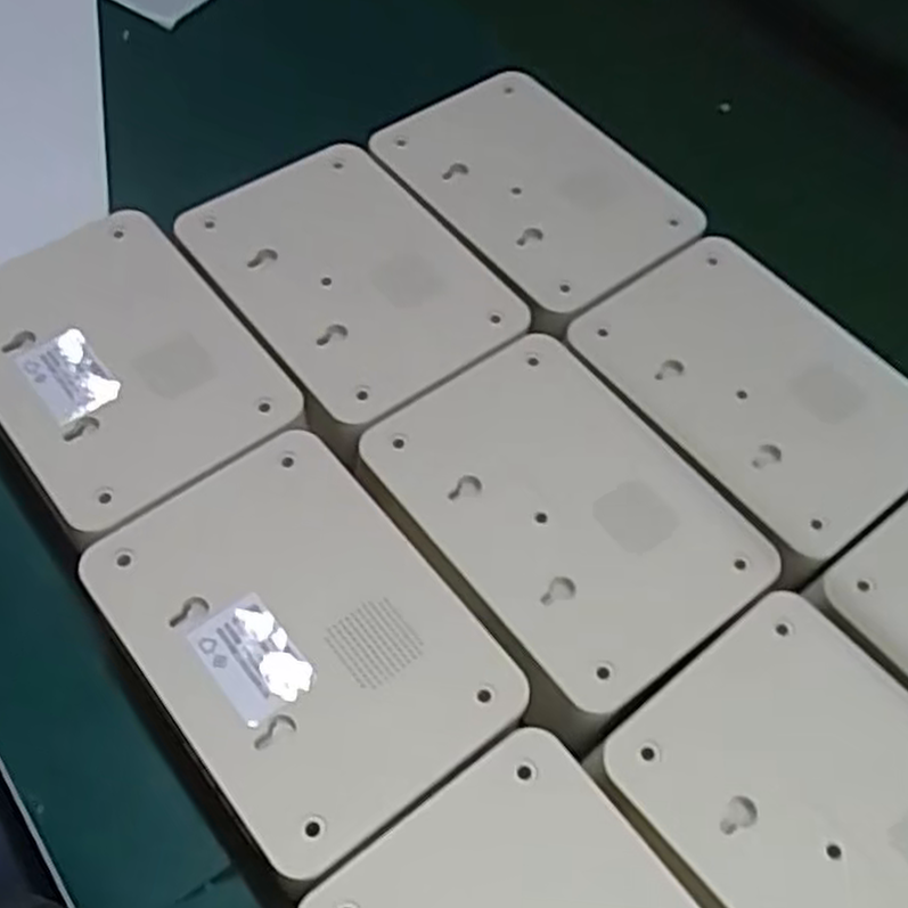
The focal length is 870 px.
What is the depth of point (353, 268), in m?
0.370
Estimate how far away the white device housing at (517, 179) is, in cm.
40.2
